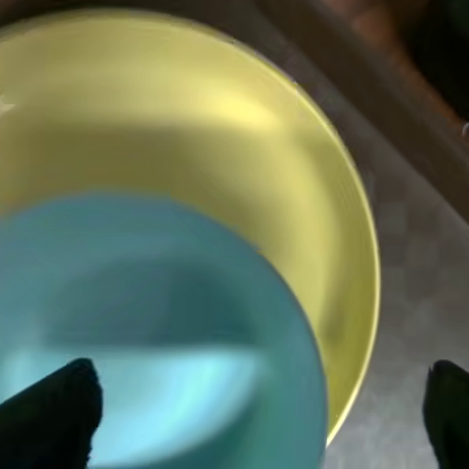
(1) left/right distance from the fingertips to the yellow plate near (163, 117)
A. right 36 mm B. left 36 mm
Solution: B
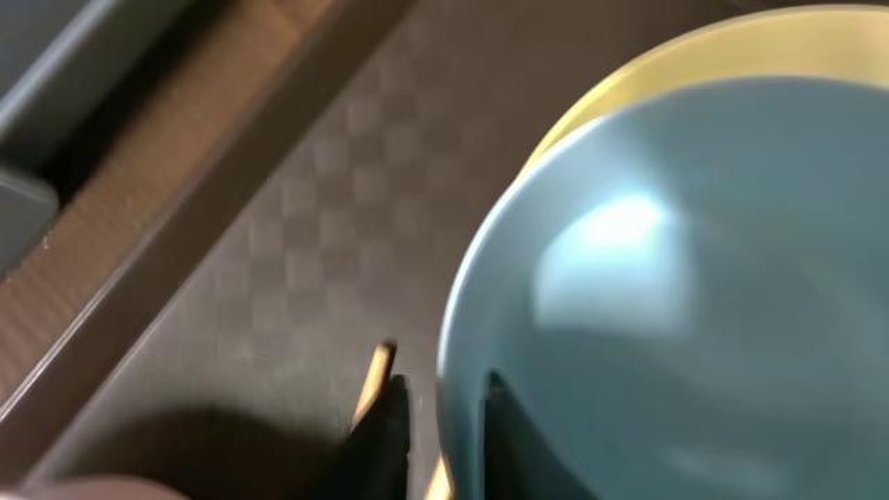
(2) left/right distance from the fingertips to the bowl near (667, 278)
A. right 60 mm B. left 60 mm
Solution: A
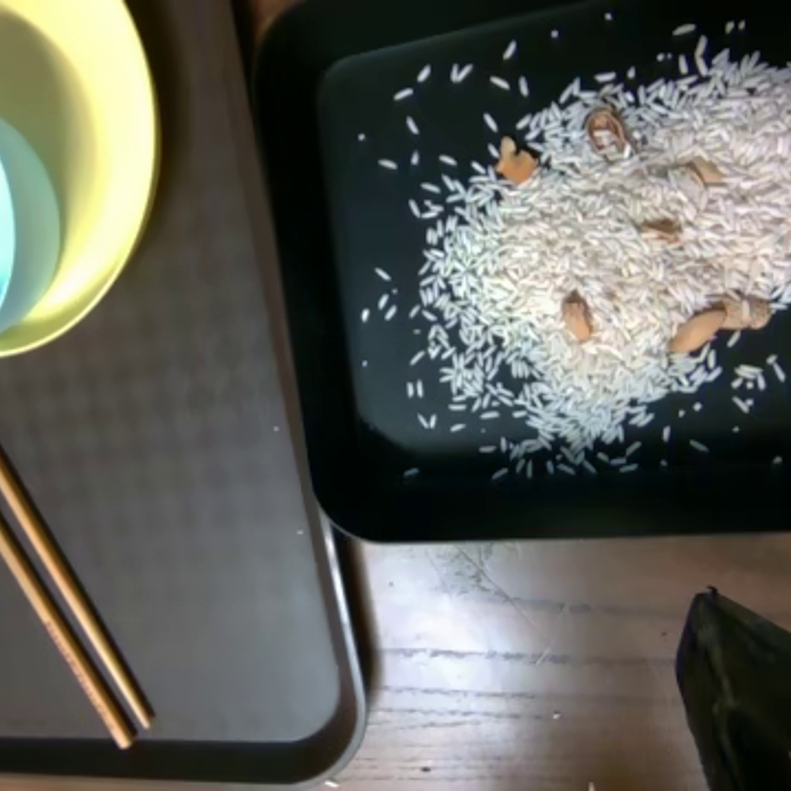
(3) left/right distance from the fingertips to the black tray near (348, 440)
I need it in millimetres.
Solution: right 11 mm
